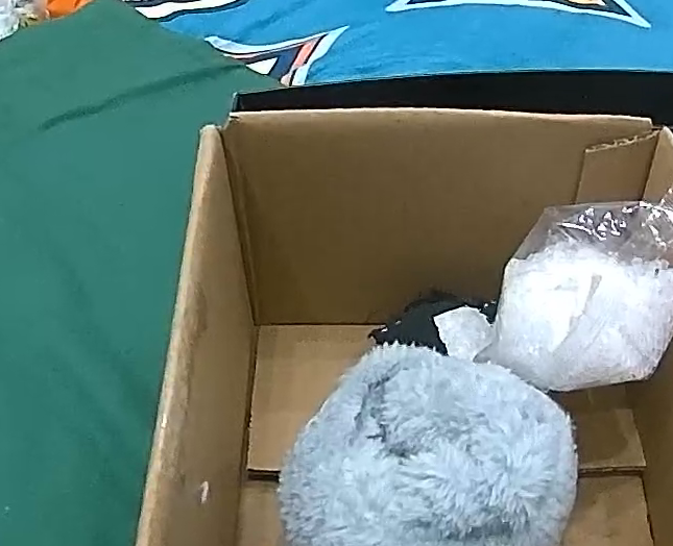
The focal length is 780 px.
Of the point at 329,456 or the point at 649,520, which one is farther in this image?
the point at 649,520

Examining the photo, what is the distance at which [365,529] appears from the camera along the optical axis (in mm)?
175

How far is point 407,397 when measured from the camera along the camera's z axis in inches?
8.04

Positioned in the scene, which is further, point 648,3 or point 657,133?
point 648,3

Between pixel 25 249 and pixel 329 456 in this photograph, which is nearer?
pixel 329 456

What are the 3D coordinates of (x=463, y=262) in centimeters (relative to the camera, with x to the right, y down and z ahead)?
(4.6, -0.5, 27.8)

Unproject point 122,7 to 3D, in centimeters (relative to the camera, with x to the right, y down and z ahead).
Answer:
(-15.4, -20.9, 56.3)

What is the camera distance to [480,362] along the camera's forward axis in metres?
0.24

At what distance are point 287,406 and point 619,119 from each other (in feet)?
0.50

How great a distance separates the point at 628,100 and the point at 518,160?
17.4cm

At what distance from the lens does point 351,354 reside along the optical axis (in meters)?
0.29

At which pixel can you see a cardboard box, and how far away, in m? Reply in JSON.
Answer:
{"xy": [176, 364], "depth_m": 0.173}

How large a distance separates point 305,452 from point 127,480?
0.345ft

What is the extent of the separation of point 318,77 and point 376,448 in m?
0.32

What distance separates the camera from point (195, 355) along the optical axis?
0.600 feet

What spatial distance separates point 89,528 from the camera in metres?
0.26

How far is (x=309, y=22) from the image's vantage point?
515mm

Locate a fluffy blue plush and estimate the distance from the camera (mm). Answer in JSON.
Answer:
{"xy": [432, 484], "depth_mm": 176}

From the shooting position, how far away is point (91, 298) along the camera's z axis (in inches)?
13.46
